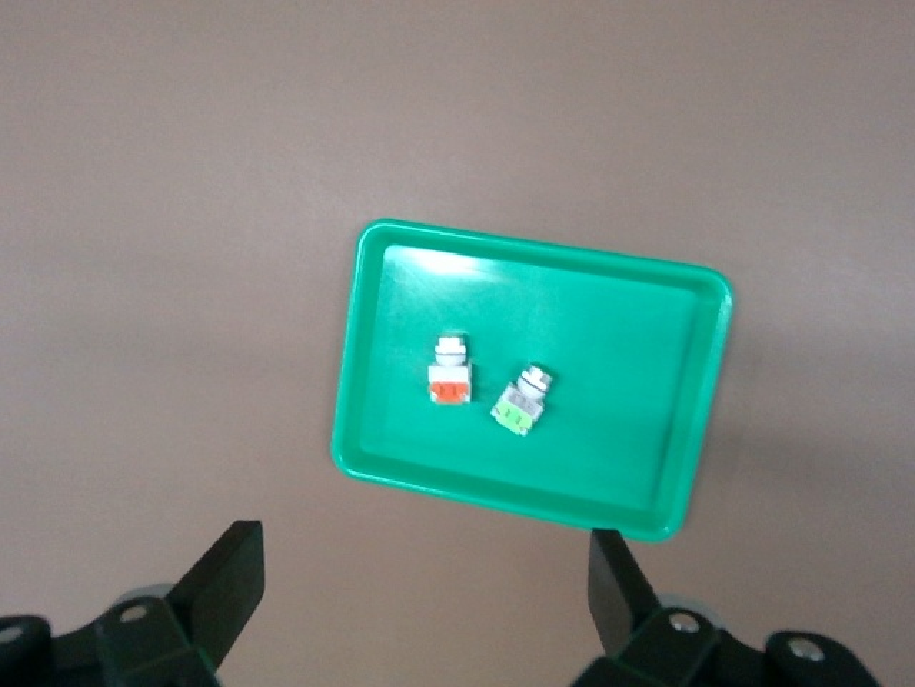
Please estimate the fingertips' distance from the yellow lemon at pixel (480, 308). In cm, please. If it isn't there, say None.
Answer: None
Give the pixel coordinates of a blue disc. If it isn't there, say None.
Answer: None
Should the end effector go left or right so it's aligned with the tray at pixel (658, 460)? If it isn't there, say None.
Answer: Right
